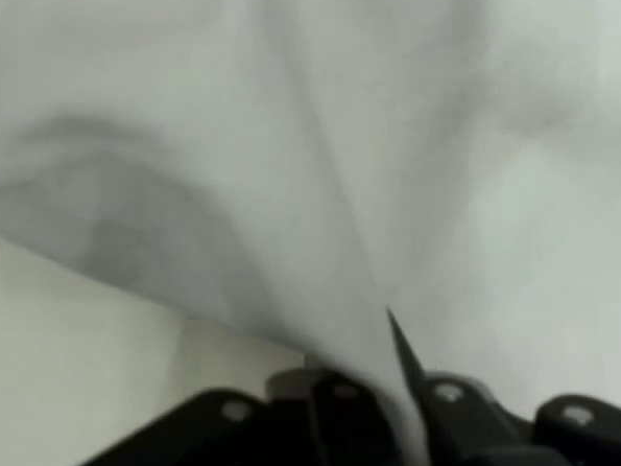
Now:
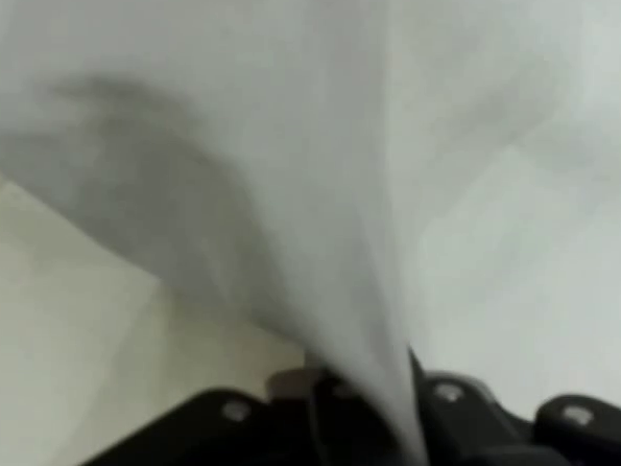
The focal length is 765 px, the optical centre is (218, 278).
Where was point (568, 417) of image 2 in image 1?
on the gripper
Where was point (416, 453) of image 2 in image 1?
on the gripper
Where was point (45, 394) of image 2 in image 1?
out of view
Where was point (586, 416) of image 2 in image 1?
on the gripper
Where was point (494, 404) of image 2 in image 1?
on the gripper
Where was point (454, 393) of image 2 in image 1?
on the gripper
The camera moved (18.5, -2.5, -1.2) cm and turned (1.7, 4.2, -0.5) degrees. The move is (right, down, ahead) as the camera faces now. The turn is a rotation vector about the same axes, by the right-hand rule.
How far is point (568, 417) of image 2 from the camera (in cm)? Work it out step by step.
Same point in image 1: it moves with the camera, so can't triangulate
Depth ≈ 11.8 cm
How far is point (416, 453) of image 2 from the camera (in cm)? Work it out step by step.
Same point in image 1: it moves with the camera, so can't triangulate
Depth ≈ 12.1 cm
